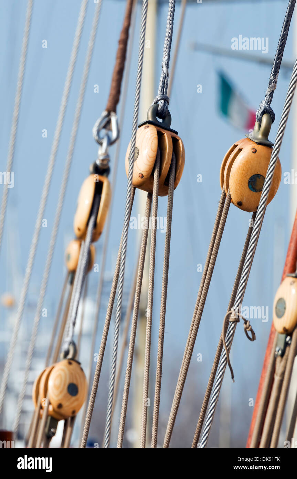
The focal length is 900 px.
Question: How much length does the rope knot at (247, 328) have? Use metres.
Answer: Roughly 0.15 m

Question: Actual length of the wooden pulley block at (249, 169), please. Use metres.
Answer: Roughly 0.21 m

Question: Would you mind estimating how wide the wooden pulley block at (249, 169) is? Use metres.
Answer: Roughly 0.13 m

Question: Please compute the straight-line distance between the beige rope at (149, 299) and the braided rope at (163, 307). Use metres.
Answer: Roughly 0.05 m

